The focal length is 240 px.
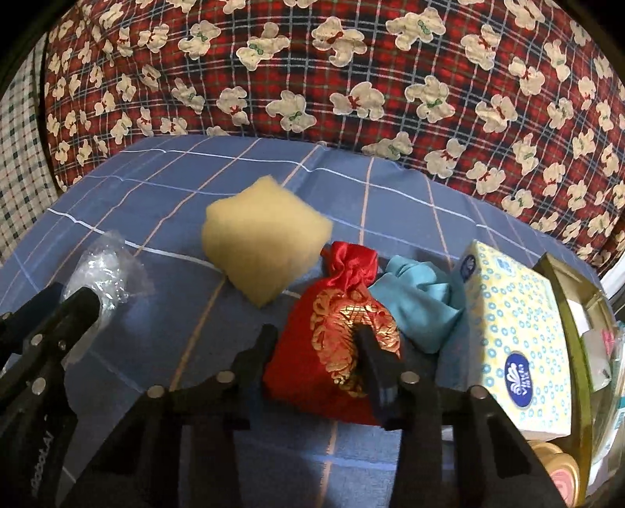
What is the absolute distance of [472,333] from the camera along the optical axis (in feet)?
0.33

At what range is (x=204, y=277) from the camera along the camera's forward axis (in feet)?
0.50

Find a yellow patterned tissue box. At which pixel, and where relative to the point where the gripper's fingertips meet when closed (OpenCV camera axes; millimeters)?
(516,331), offset (105, -3, -39)

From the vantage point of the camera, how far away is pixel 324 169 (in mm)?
282

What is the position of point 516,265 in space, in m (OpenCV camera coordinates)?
(0.145, -0.003, 0.128)

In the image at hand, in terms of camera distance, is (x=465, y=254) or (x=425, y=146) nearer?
(x=465, y=254)

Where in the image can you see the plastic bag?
[105,274]

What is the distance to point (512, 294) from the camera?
0.354 ft

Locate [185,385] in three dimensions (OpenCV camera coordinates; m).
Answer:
(-0.069, 0.062, 0.103)

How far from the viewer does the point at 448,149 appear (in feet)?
0.96

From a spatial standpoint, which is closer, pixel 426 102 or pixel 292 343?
pixel 292 343

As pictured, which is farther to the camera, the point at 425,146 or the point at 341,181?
the point at 425,146

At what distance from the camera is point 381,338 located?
0.10 metres

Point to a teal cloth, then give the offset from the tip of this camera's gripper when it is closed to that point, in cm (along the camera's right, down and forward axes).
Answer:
(422,300), offset (6.6, -1.7, 1.0)

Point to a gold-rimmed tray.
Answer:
(566, 297)

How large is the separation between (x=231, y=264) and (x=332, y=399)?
9.0 cm

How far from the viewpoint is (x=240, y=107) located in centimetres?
29.8

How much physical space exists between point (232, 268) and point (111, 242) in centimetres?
7.7

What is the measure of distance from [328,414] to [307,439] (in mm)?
27

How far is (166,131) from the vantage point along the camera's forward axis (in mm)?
355

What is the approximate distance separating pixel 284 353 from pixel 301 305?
0.095ft
